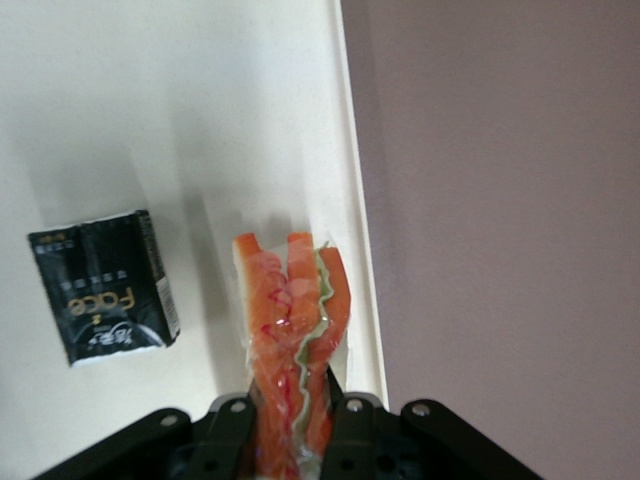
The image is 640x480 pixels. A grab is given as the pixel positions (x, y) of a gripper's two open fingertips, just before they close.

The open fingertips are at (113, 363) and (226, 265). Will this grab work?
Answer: No

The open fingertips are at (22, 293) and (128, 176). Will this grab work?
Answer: No

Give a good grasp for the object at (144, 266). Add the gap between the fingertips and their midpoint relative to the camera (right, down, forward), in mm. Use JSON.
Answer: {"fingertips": [[36, 305], [199, 268]], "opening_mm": 90, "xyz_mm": [-115, 26, 214]}

